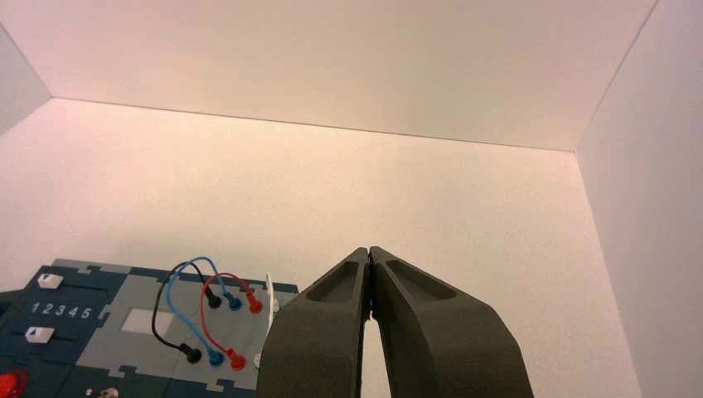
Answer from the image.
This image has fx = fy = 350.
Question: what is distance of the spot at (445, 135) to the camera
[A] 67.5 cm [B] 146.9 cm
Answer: [A]

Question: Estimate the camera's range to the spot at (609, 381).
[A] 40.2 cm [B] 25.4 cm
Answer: [A]

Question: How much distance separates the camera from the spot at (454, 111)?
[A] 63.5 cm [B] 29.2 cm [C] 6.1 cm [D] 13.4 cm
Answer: [A]

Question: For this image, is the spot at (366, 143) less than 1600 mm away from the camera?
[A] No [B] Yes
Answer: [B]

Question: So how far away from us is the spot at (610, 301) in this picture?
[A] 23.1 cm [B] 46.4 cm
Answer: [B]

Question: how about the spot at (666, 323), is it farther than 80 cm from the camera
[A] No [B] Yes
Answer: [A]

